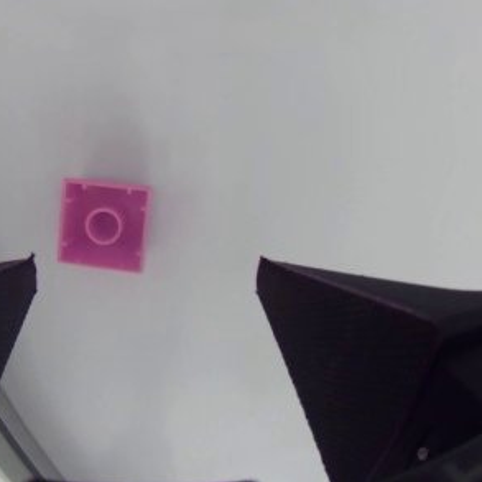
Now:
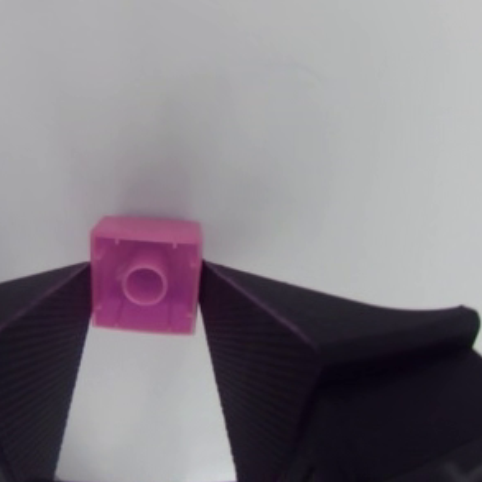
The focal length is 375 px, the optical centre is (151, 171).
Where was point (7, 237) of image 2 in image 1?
[16, 202]
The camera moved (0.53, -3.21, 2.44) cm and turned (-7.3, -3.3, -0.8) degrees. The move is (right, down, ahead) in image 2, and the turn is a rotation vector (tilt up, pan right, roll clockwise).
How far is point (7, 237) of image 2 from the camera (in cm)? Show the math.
In image 1: (16, 202)
Lens distortion: too large to triangulate
Depth ≈ 13.2 cm
